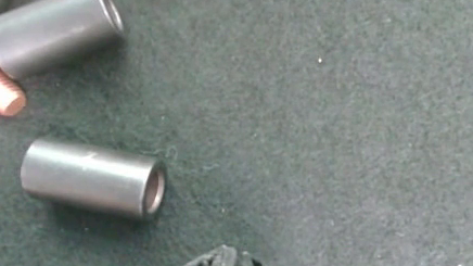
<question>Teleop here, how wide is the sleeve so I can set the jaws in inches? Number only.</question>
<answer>0.7</answer>
